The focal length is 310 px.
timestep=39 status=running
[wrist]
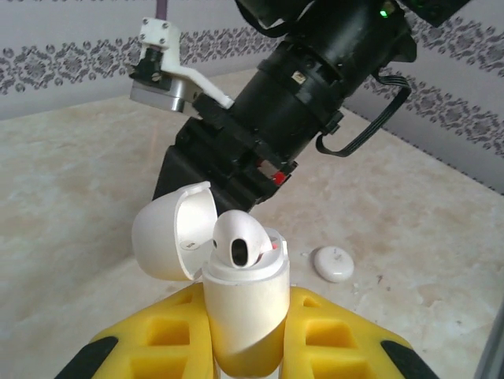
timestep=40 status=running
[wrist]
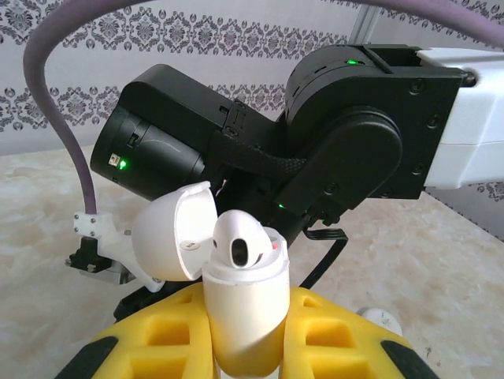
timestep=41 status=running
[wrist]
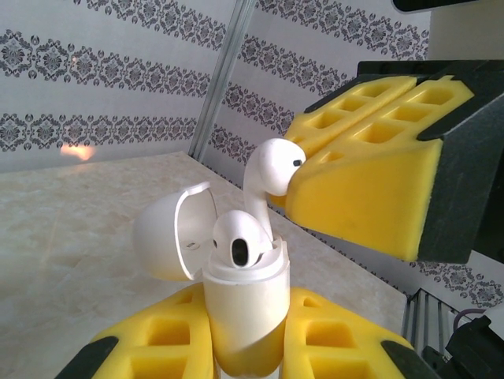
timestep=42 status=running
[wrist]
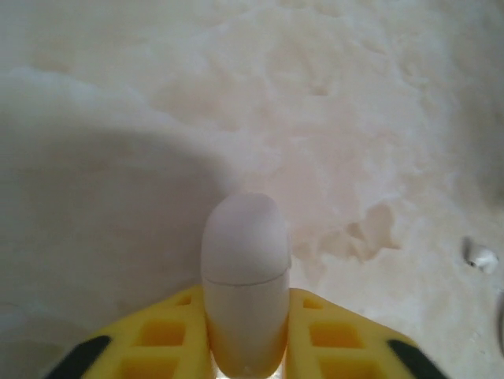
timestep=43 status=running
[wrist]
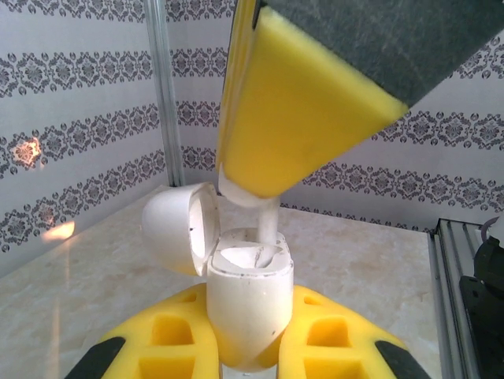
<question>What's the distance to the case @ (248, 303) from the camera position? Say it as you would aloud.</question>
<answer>Seven centimetres</answer>
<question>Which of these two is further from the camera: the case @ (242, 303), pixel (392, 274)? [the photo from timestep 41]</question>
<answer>Pixel (392, 274)</answer>
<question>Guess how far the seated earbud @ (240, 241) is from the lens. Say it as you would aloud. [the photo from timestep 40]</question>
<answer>Seven centimetres</answer>
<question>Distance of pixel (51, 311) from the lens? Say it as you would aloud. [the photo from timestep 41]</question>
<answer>Thirty-six centimetres</answer>
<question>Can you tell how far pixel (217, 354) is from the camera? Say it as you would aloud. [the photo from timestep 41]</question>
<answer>Seven centimetres</answer>
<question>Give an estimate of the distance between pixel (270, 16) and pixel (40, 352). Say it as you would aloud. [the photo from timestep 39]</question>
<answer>Thirty-three centimetres</answer>
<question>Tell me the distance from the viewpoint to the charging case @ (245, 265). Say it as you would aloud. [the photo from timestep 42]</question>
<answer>Seven centimetres</answer>
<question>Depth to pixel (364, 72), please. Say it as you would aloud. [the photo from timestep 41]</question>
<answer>Fourteen centimetres</answer>
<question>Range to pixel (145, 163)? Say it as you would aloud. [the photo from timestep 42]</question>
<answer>Ten centimetres</answer>
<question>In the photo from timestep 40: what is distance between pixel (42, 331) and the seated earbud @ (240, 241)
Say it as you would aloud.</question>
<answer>Thirty-three centimetres</answer>
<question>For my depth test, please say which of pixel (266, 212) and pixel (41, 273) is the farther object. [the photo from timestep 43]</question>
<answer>Pixel (41, 273)</answer>
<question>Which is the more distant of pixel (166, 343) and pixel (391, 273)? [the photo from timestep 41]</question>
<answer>Pixel (391, 273)</answer>
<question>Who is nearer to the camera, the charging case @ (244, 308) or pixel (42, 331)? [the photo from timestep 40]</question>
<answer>The charging case @ (244, 308)</answer>
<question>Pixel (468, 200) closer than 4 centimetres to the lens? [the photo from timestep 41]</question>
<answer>No</answer>
